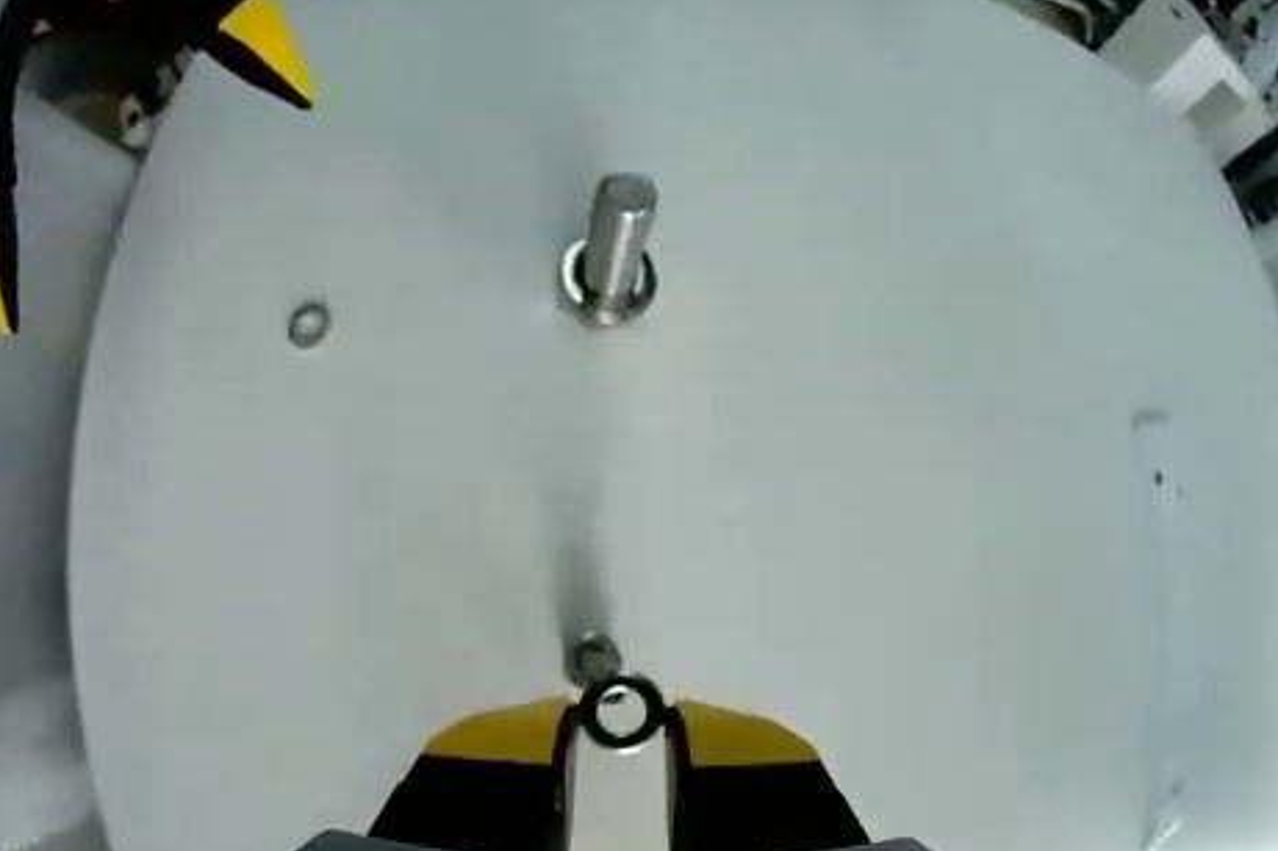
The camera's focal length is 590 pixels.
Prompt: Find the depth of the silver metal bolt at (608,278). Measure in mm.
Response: 199

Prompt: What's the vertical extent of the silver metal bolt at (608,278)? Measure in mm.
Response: 67

